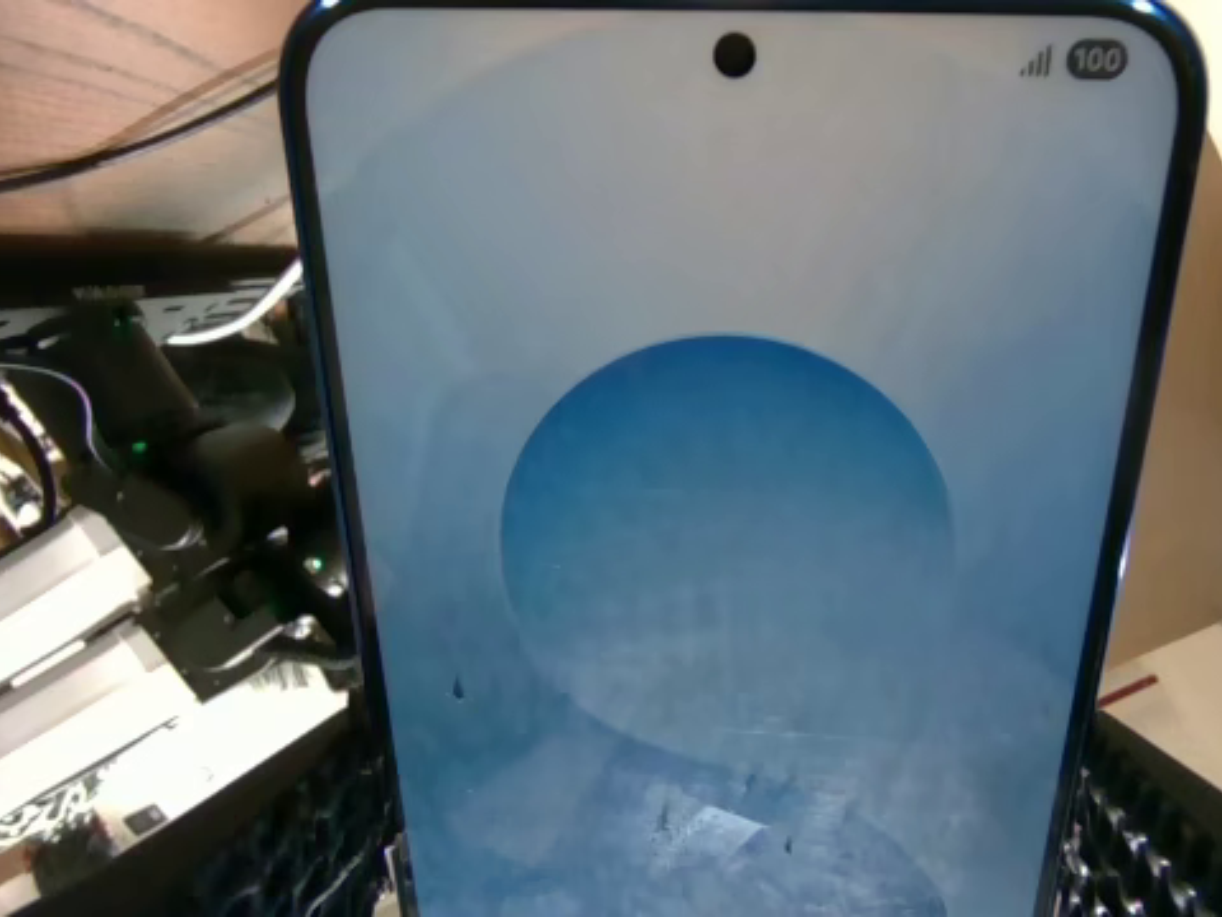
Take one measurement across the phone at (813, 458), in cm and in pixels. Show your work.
Real size ~ 7.6 cm
Edges: (334, 458), (1139, 458)
Size in the image = 1139 - 334 = 805 px
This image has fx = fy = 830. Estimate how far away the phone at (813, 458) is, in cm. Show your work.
Distance = focal length * real size / size in the image = 830 * 7.6 / 805 = 7.8 cm
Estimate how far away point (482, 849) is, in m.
0.092
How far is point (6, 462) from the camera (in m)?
0.376
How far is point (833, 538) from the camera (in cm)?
8.0
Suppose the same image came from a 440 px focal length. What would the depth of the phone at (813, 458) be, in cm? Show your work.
Distance = focal length * real size / size in the image = 440 * 7.6 / 805 = 4.2 cm
